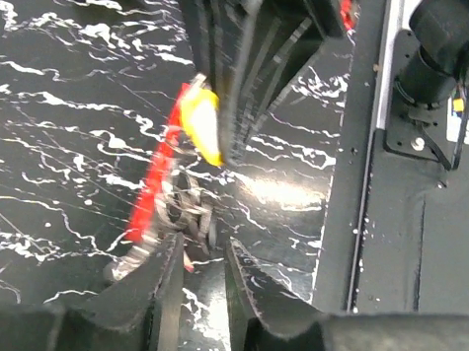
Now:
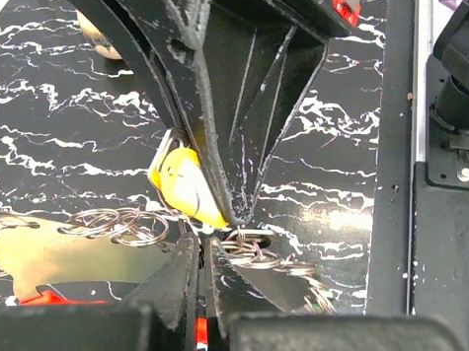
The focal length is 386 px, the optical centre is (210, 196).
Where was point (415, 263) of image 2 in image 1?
[366, 220]
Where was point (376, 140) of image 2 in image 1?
[343, 104]
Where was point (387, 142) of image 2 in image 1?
[351, 108]
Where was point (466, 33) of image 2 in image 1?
[447, 2]
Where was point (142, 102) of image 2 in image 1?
[112, 35]
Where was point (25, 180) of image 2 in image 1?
out of view
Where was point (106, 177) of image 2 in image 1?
[67, 109]
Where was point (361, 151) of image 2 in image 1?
[328, 112]
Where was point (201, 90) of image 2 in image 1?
moved
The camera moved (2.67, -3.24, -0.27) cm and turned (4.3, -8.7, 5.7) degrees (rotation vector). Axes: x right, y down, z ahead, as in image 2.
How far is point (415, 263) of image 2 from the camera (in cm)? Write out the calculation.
Match in image 1: (366, 220)
Lens distortion: small
Corrected for the turn = (366, 220) rotated by (-4.3, 8.7, -5.7) degrees = (444, 232)
Shift in y = 232 - 263 = -31 px
Pixels from centre = 232 - 196 = 36 px
Depth = (focal length * move down - pixels from centre * move ahead) / shift = (386 * (-3.24) - 36 * (-0.27)) / (-31) = (-1250.64 - (-9.72)) / (-31) = -1240.92 / (-31) = 40.0 cm
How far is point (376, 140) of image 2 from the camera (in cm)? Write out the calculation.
Match in image 1: (343, 104)
Lens distortion: small
Corrected for the turn = (343, 104) rotated by (-4.3, 8.7, -5.7) degrees = (401, 113)
Shift in y = 113 - 140 = -27 px
Pixels from centre = 113 - 196 = -83 px
Depth = (focal length * move down - pixels from centre * move ahead) / shift = (386 * (-3.24) - (-83) * (-0.27)) / (-27) = (-1250.64 - 22.41) / (-27) = -1273.05 / (-27) = 47.1 cm
